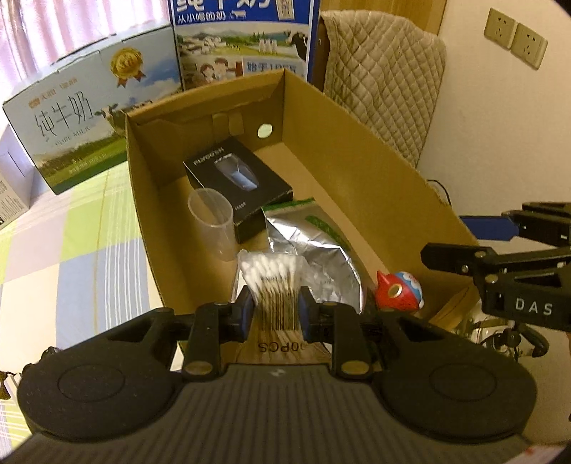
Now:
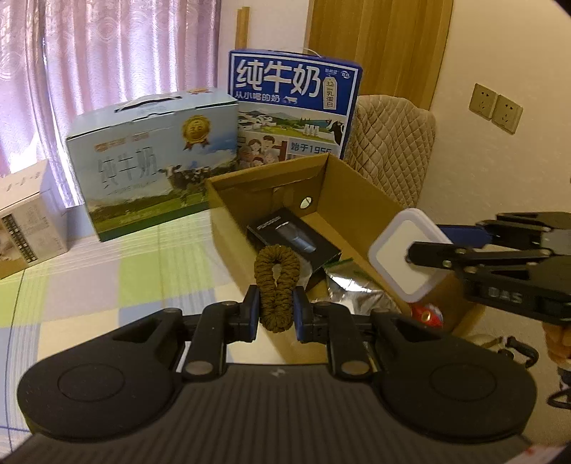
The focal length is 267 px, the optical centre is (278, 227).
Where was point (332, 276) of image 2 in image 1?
[273, 221]
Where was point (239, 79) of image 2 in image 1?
[179, 2]
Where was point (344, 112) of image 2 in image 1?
[306, 21]
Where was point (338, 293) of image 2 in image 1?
[281, 244]
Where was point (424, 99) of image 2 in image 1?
[430, 23]
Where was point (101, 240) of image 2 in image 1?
[55, 193]
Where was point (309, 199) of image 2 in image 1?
[268, 126]
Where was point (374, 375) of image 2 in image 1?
on the gripper
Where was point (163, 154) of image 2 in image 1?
[96, 96]
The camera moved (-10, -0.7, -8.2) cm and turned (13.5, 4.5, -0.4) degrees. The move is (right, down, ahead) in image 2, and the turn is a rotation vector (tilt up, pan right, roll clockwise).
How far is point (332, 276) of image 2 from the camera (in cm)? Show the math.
In image 1: (273, 221)
Lens distortion: small
Without the rotation = (273, 221) rotated by (-13.5, -4.5, 0.4) degrees = (251, 285)
Shift in x = 251 - 332 = -81 px
Pixels from centre = 251 - 278 = -27 px
Depth = (focal length * move right - pixels from centre * move ahead) / shift = (267 * (-10) - (-27) * (-8.2)) / (-81) = (-2670 - 221.4) / (-81) = -2891.4 / (-81) = 35.7 cm
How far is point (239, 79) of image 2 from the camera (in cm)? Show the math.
In image 1: (179, 2)
Lens distortion: too large to triangulate
Estimated depth ≈ 40.9 cm
